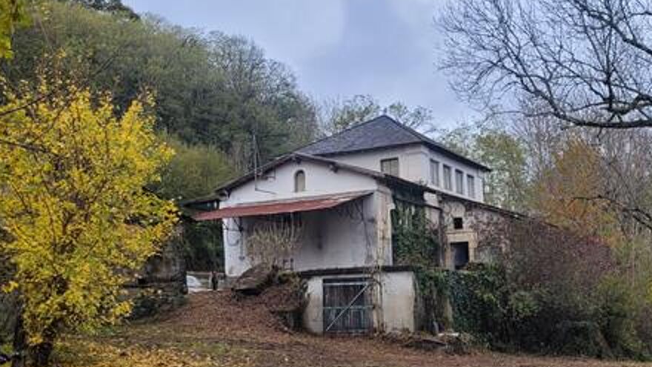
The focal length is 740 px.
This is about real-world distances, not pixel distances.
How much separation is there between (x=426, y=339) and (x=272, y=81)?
3082cm

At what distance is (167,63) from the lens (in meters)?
39.7

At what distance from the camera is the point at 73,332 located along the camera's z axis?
13.8 m

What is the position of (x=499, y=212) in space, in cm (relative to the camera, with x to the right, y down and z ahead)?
(635, 106, 2685)

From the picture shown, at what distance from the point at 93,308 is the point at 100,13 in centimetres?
2905

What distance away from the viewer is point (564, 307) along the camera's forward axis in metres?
22.1

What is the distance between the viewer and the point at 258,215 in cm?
2614

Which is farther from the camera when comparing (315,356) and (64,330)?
(315,356)

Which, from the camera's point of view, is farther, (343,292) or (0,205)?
(343,292)

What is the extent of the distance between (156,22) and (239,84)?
7122 mm

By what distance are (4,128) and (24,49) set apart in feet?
80.7

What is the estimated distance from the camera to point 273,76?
48.0 m

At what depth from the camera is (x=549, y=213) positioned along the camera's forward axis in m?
30.2

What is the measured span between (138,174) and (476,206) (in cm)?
1799

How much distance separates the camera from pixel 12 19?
3846 millimetres

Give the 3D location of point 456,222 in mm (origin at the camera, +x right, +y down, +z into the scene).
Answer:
(5324, 1569, 29874)

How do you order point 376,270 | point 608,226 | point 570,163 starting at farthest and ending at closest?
point 570,163, point 608,226, point 376,270

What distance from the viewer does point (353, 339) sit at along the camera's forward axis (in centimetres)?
2049

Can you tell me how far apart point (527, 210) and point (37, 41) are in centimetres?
2257

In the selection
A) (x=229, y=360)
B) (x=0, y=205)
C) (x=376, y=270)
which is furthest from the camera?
(x=376, y=270)

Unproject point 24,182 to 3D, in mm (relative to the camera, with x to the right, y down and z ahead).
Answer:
(-4286, -15, 10881)

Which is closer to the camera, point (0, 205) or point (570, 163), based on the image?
point (0, 205)

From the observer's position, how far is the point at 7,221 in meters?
11.8
